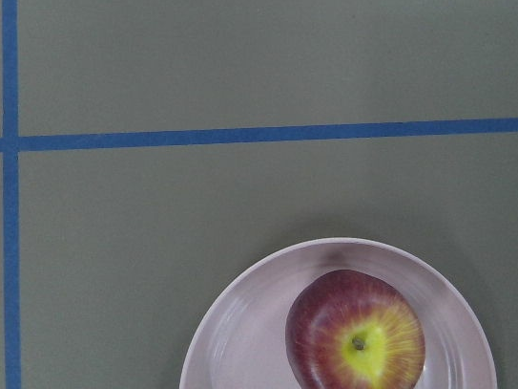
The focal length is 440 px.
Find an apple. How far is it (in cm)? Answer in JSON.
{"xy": [355, 336], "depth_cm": 23.7}
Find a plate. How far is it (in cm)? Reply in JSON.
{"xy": [237, 348], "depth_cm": 29.2}
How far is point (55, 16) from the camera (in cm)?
30.8
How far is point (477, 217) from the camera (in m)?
0.312
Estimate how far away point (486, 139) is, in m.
0.316
